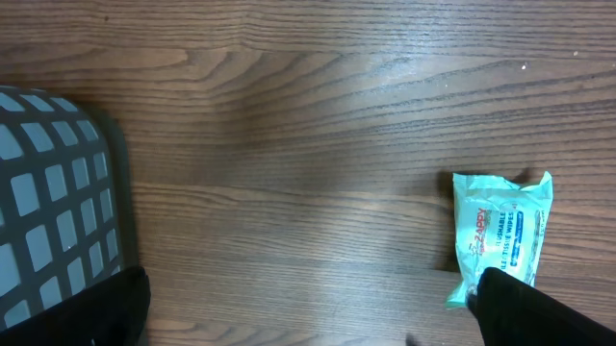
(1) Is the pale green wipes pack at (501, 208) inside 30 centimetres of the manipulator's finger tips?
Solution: yes
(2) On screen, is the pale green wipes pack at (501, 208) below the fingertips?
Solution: no
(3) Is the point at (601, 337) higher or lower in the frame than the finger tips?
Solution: lower
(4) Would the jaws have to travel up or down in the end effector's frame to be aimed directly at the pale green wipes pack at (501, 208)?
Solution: down
